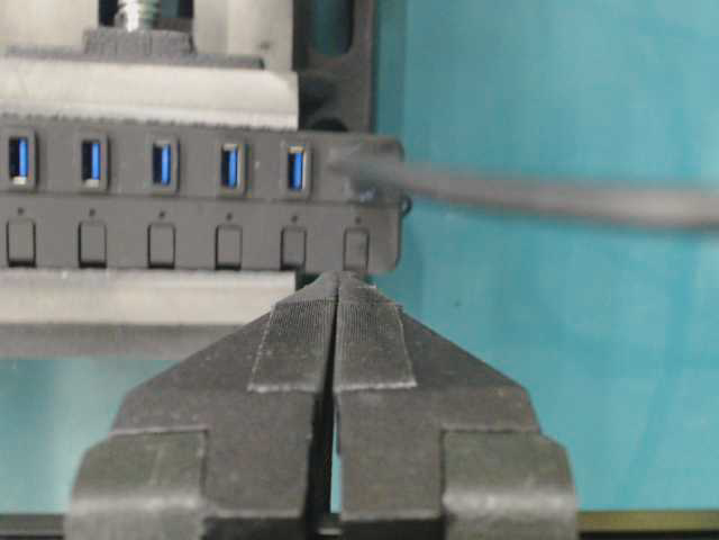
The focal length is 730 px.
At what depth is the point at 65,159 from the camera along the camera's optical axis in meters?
0.22

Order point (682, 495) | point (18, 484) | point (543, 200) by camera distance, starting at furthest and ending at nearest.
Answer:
point (682, 495) > point (18, 484) > point (543, 200)

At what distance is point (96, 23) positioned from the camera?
0.24 meters

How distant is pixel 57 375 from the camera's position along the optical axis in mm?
281

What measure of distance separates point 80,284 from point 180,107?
0.205 feet

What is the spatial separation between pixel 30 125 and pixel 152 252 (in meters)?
0.05

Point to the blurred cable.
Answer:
(539, 197)

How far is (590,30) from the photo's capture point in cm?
29.5

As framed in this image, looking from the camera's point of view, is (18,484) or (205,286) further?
(18,484)

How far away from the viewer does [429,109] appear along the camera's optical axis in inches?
11.41

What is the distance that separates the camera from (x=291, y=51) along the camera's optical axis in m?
0.25

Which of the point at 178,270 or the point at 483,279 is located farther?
the point at 483,279

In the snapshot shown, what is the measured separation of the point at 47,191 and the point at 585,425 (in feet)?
0.76

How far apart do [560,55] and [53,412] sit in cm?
24.5

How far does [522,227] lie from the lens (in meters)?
0.30

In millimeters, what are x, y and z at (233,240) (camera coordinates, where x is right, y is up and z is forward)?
(-39, 13, 230)

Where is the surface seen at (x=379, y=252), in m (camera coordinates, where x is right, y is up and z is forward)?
(0.008, 0.009, 0.238)

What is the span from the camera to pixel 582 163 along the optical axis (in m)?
0.30
